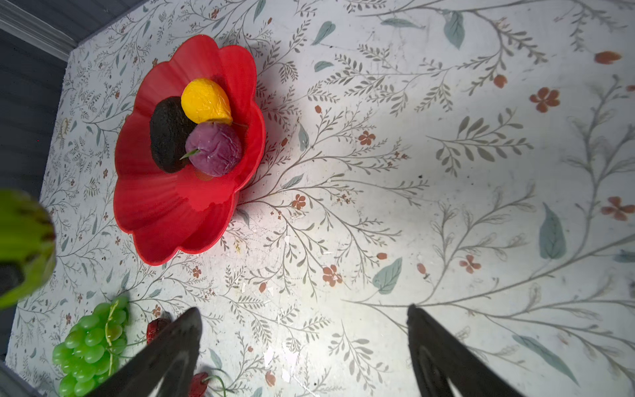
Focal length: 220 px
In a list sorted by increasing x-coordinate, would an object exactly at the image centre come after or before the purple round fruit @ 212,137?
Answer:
After
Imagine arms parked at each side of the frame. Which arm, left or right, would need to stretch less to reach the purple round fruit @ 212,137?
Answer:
Left
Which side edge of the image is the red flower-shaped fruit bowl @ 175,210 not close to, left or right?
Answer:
Right
